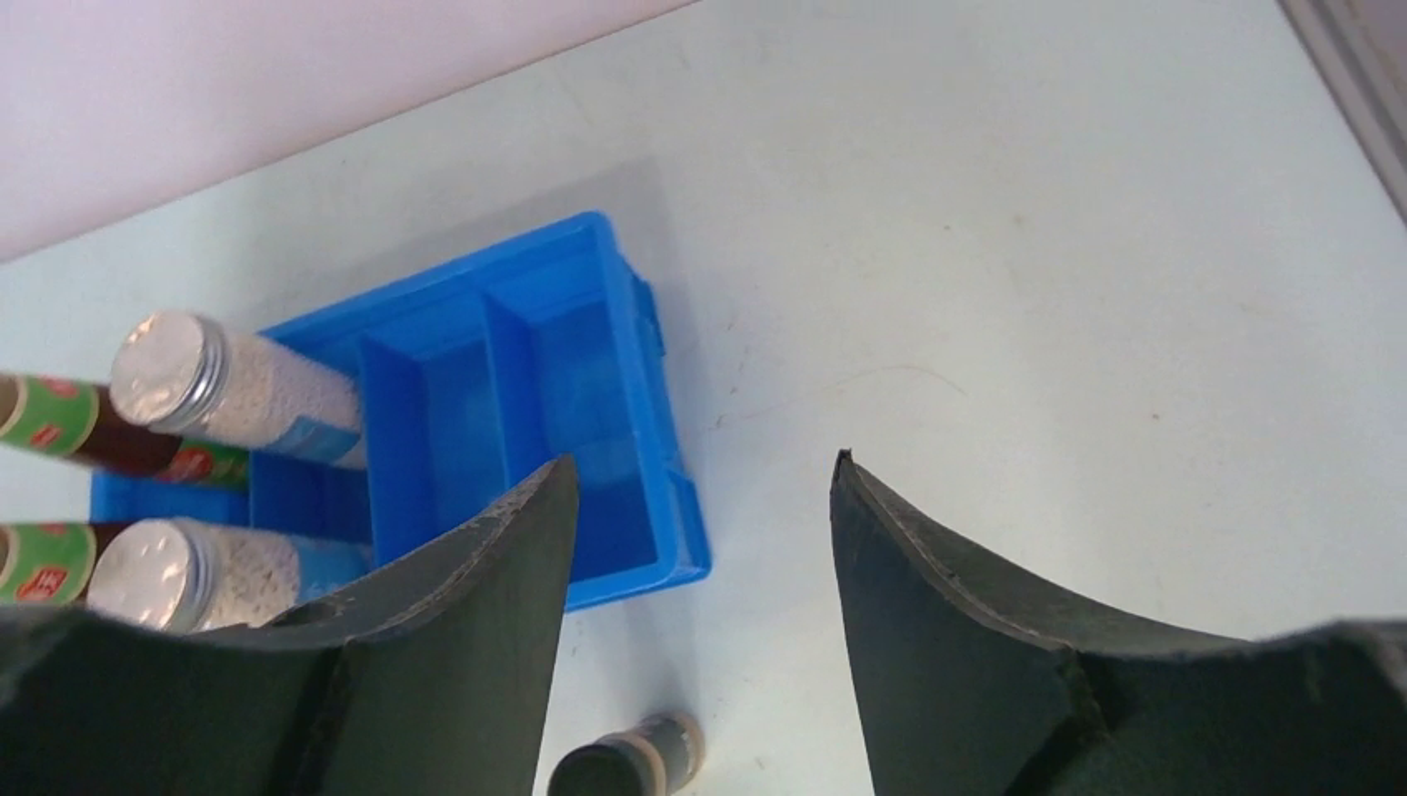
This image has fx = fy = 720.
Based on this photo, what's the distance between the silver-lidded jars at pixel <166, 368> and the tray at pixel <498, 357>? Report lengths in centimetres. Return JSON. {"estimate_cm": 15.6}
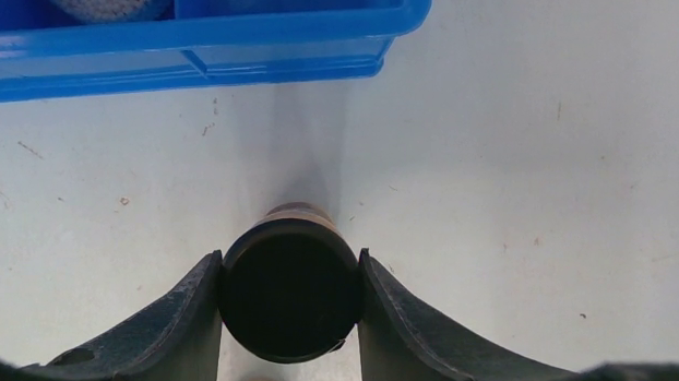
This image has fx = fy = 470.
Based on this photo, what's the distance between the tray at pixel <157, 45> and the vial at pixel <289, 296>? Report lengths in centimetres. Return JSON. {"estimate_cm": 9.6}
